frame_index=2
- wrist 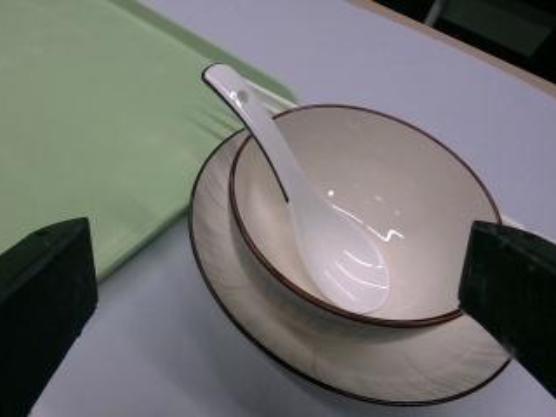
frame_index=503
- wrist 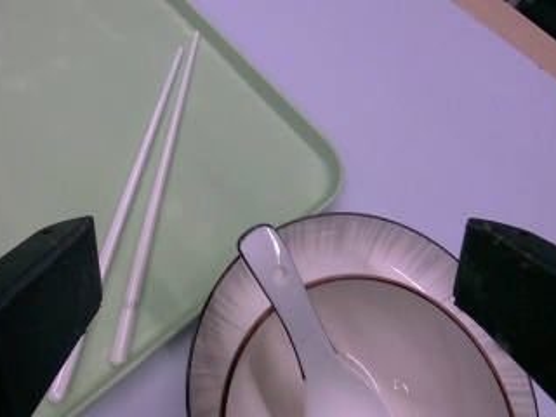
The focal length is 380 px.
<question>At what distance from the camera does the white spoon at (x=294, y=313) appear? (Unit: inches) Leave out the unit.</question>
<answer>6.0</answer>
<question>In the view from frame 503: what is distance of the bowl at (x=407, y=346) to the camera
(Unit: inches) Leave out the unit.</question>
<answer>7.3</answer>
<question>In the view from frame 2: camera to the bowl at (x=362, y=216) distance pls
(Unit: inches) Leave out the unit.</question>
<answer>8.6</answer>
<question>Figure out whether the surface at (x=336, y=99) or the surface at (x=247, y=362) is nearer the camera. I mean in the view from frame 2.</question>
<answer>surface at (x=247, y=362)</answer>
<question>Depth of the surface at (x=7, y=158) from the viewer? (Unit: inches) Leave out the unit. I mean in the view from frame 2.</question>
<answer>8.5</answer>
